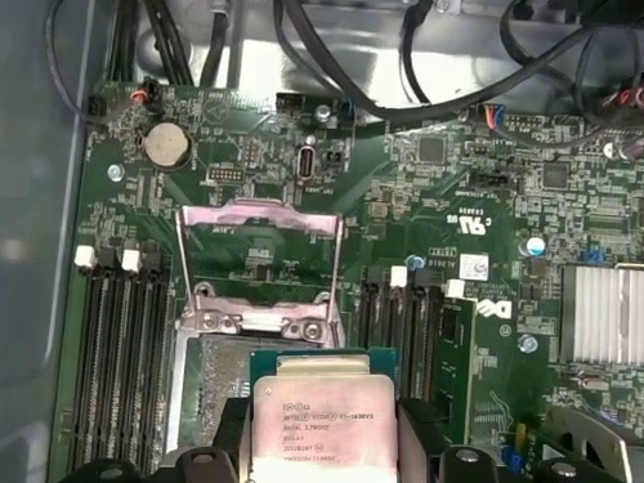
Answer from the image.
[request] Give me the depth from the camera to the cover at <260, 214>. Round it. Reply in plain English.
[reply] That's 9 in.
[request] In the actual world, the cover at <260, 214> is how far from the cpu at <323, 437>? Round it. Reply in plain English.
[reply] approx 4 in
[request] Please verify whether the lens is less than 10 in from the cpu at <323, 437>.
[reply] Yes
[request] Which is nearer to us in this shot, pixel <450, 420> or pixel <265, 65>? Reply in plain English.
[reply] Going with pixel <450, 420>.
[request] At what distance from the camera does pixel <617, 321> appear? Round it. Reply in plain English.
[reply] 9 in or so.
